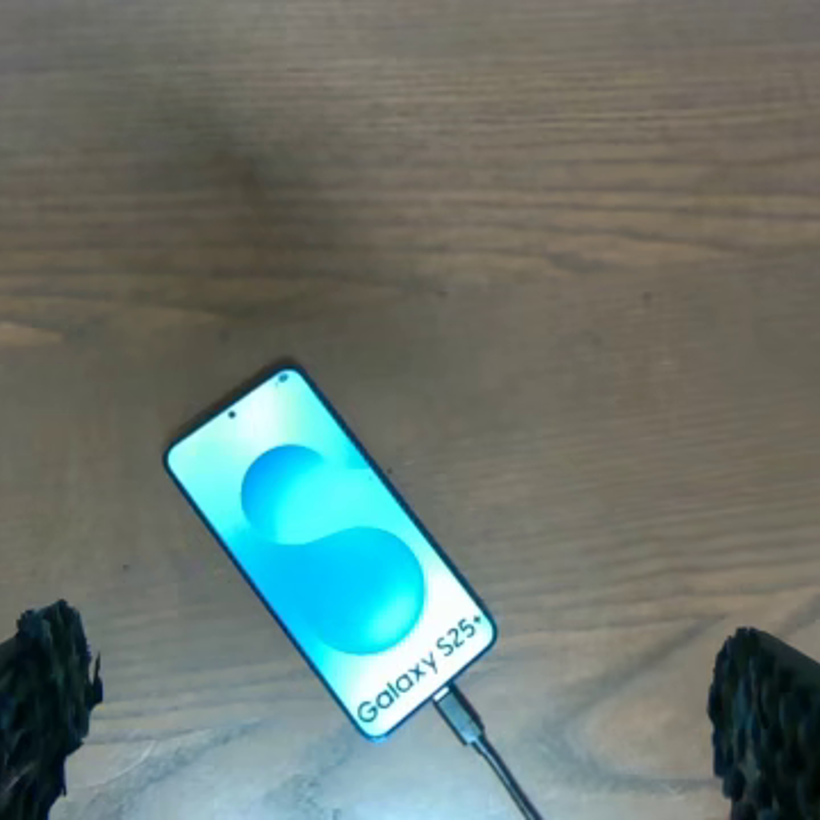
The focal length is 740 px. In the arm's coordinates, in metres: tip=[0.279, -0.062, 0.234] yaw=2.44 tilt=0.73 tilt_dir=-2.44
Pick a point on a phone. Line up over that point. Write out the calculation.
Phone: pixel (379, 611)
Going straight down, the gripper lands at: (317, 624)
Gap right in the picture ≈ 0.026 m
Gap up in the picture ≈ 0.005 m
Picture right, in the arm's axes = (cos(yaw), sin(yaw)) = (cos(2.44), sin(2.44)) = (-0.764, 0.645)
Picture up, in the arm's axes = (-sin(yaw), cos(yaw)) = (-0.645, -0.764)
Move = gap right × picture right + gap up × picture up = 0.026 × (-0.764, 0.645) + 0.005 × (-0.645, -0.764) = (-0.023, 0.013) m
New position = tip + move = (0.279, -0.062) + (-0.023, 0.013) = (0.256, -0.049) m
Length of the move = √((-0.023)² + 0.013²) = 0.026 m
Already lined up (within 0.02 m)? 0.026 ≥ 0.02, so no
